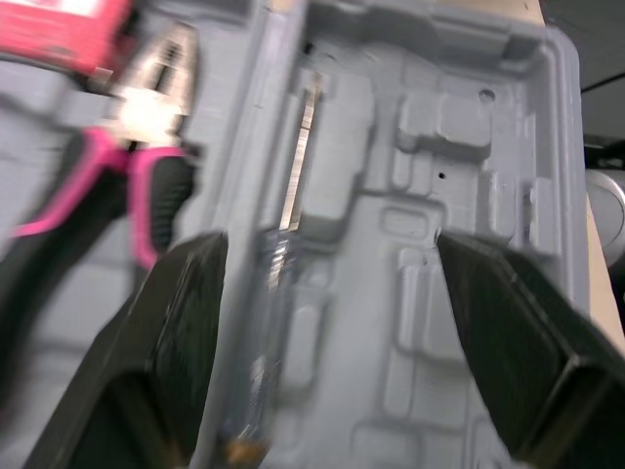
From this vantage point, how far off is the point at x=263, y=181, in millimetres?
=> Roughly 126 millimetres
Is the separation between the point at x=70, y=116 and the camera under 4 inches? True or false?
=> False
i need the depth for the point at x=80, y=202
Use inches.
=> Roughly 4.6 inches
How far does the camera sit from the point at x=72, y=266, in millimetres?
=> Roughly 120 millimetres
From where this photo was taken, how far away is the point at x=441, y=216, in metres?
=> Roughly 0.146 metres
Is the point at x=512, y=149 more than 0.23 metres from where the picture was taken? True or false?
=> False
